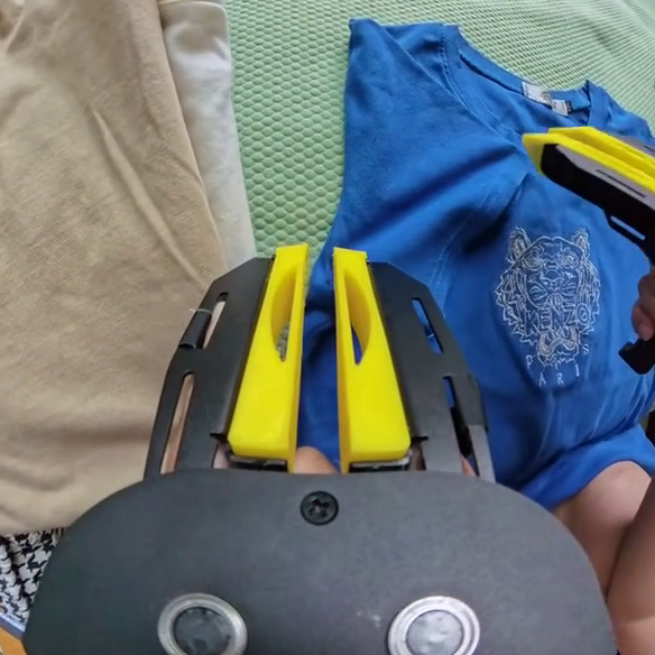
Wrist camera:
The 3D distance between pixel (441, 110) and pixel (229, 177) comes to 17.4 cm.
From pixel (82, 411) to pixel (113, 368) it is 3.4 cm.
Measured from the camera, pixel (113, 368) is 13.7 cm away.
